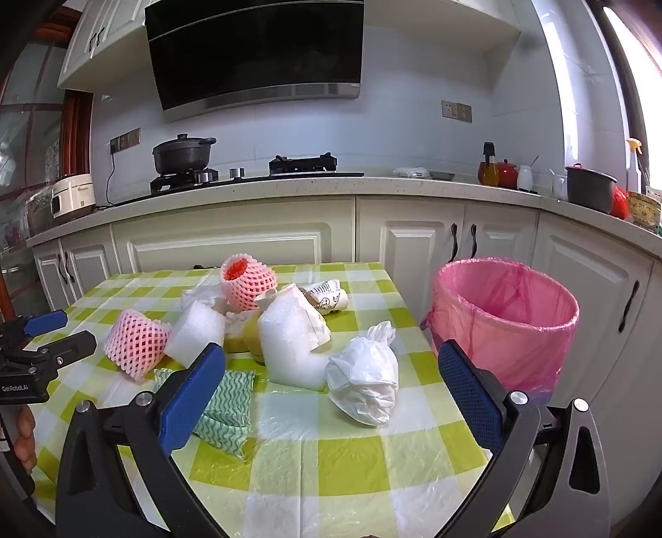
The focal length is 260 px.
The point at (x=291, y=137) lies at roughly 101.8 centimetres from the camera.
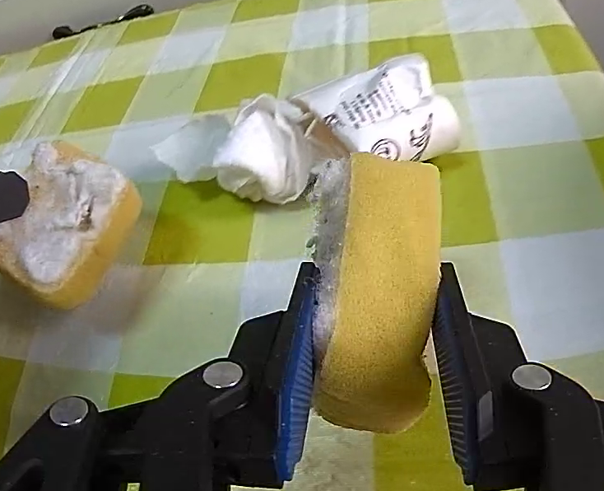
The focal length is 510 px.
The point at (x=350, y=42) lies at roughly 32.3 centimetres from the camera.
